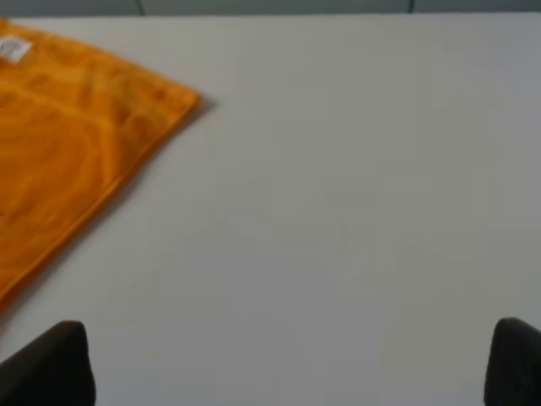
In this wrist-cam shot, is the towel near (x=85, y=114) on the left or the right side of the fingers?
Left
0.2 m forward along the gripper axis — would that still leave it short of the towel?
Yes
